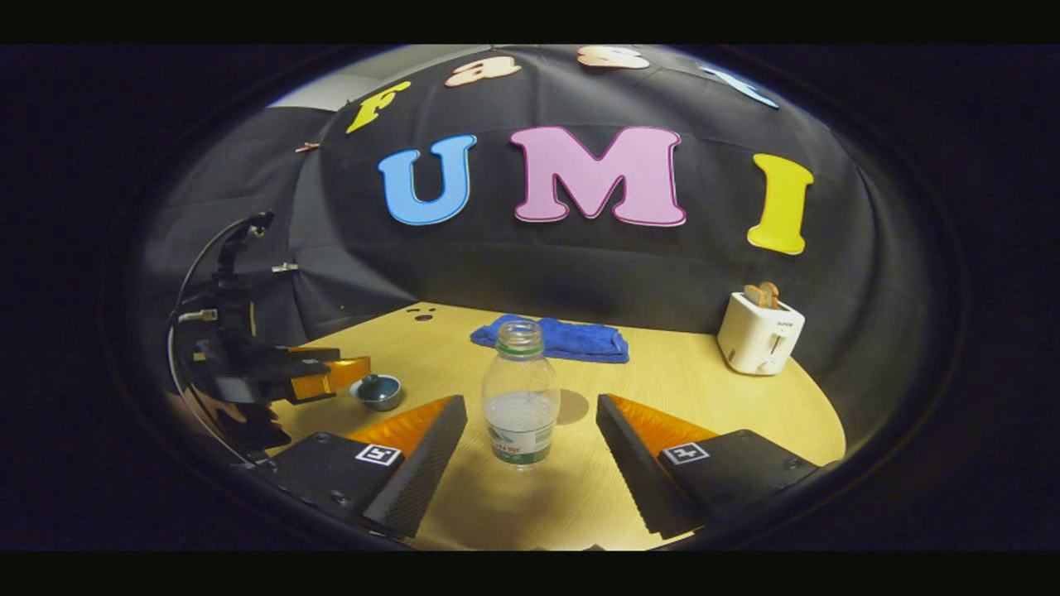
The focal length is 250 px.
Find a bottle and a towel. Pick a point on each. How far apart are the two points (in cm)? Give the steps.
Bottle: at (520, 390), depth ≈ 18.9 cm
Towel: at (575, 342), depth ≈ 56.3 cm
Difference across the image ≈ 11.0 cm
Depth difference = 56.3 − 18.9 = 37.4 cm
Distance = √(difference across the image² + depth difference²) = √(11.0² + 37.4²) = 39.0 cm
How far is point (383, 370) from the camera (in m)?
0.447
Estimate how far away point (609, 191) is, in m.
0.454
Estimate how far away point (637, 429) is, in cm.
10.0
